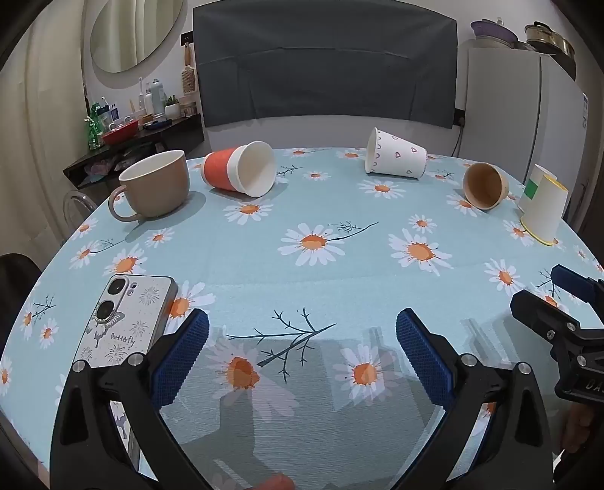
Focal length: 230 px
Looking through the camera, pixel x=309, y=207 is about 27.2 cm away.
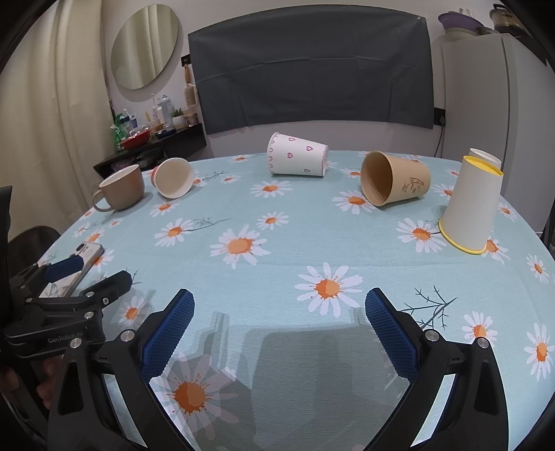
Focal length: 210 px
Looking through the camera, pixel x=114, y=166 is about 93.2 cm away.
